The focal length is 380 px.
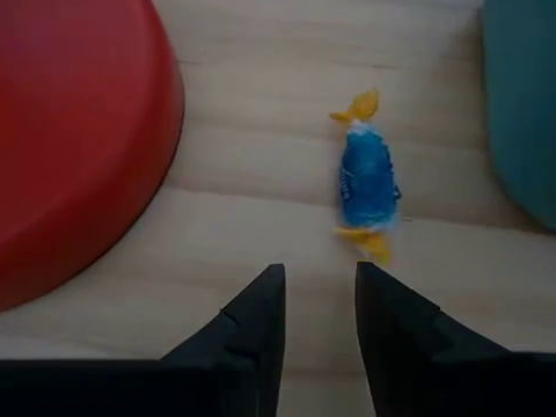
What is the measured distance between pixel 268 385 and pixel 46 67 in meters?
0.12

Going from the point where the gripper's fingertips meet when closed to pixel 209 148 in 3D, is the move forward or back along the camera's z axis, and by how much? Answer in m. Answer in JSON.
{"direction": "forward", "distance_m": 0.029}

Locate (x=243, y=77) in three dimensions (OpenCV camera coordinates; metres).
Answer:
(-0.014, -0.052, 0.149)

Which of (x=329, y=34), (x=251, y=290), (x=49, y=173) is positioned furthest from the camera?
(x=329, y=34)

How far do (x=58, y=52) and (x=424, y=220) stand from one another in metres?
0.13

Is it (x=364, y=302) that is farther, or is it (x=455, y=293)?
(x=455, y=293)

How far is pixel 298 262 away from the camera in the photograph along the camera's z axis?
124 millimetres

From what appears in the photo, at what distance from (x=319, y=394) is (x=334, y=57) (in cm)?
12.4

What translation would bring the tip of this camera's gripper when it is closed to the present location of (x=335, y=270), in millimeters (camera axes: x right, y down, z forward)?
(8, 1, 13)

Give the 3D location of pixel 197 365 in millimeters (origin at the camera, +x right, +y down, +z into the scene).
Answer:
(-8, 15, 36)

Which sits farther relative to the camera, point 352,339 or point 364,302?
point 352,339

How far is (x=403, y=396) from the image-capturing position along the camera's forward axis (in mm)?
69

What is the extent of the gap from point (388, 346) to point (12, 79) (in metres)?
0.13

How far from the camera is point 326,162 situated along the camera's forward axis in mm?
136

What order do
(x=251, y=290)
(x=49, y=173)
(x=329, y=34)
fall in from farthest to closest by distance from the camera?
(x=329, y=34)
(x=49, y=173)
(x=251, y=290)

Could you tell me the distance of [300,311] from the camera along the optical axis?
118mm

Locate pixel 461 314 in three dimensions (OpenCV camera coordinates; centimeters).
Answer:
(5.7, 3.3, 11.7)

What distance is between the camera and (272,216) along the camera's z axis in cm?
12.9

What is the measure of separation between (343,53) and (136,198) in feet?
0.33

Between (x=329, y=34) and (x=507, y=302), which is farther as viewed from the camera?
(x=329, y=34)

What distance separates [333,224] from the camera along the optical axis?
0.420ft

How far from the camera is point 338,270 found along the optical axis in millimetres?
122

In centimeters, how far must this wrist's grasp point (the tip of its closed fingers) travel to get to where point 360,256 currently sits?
2.3

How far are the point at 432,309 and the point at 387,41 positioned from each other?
0.399 ft

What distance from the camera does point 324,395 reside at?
110 mm

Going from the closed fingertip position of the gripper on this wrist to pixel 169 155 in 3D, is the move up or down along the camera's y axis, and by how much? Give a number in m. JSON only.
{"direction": "up", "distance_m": 0.038}

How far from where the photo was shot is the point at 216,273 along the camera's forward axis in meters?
0.12
